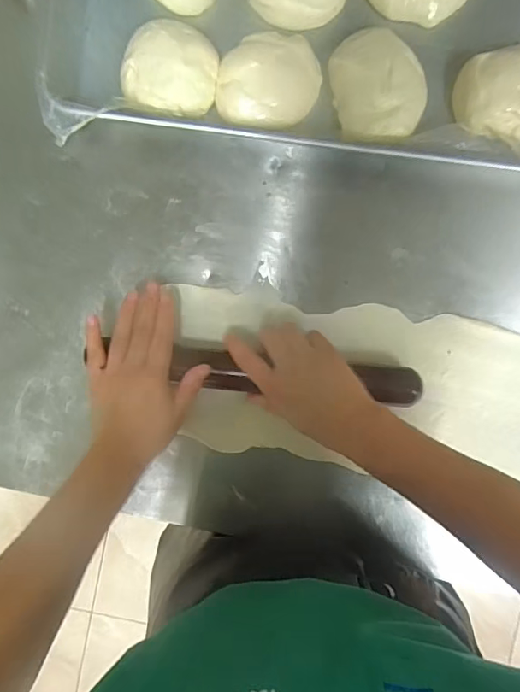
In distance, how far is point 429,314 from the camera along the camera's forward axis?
0.483 metres

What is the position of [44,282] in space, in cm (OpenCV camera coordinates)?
(-22.4, -6.6, 49.6)

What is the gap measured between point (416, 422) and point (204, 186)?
32.1 cm

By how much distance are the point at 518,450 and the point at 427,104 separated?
1.183ft

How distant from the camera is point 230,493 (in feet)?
1.664

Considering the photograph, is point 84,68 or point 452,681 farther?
point 84,68

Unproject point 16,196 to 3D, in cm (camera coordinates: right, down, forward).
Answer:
(-24.8, -15.3, 48.8)

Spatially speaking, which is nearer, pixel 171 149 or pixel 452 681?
pixel 452 681

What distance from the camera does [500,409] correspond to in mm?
486

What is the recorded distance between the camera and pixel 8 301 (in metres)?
0.498

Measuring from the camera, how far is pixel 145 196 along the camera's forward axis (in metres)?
0.487

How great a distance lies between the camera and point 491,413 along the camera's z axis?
487mm

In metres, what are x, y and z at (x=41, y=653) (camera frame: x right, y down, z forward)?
(-0.160, 0.225, 0.350)

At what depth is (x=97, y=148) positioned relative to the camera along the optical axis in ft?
1.586

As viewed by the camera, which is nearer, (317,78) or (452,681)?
(452,681)

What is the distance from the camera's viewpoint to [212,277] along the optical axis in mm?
489

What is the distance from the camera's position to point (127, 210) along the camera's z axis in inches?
19.24

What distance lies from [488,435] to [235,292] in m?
0.297

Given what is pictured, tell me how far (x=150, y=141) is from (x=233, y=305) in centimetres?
18.4

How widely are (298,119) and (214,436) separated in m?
0.325

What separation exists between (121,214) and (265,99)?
180 millimetres
